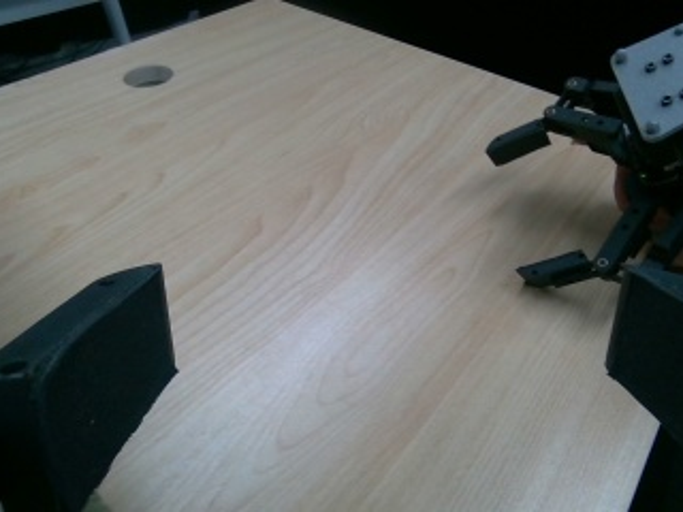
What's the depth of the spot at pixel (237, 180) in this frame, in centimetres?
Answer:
36.1 centimetres from the camera.
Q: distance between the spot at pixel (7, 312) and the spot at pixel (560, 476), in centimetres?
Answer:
I'd say 31.1 centimetres.
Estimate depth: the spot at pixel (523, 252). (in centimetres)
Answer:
Approximately 31.4 centimetres.
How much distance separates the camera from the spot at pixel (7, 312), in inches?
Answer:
I'd estimate 10.6 inches.
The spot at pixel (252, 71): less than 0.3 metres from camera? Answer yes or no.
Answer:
No
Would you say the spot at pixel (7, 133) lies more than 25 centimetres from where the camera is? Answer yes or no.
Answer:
Yes
